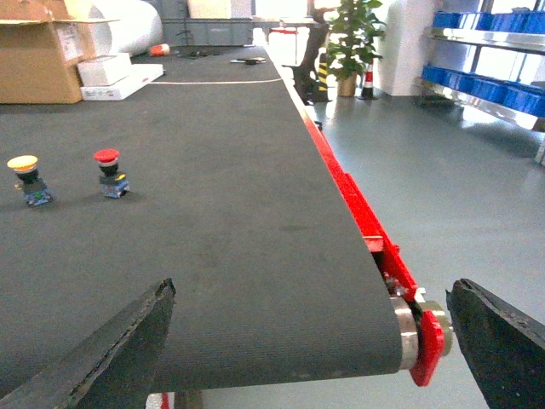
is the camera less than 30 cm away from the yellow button no
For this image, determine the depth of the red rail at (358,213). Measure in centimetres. 57 cm
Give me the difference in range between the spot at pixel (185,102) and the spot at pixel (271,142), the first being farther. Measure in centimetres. 34 cm
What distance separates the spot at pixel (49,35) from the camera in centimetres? 107 cm
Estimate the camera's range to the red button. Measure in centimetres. 58 cm
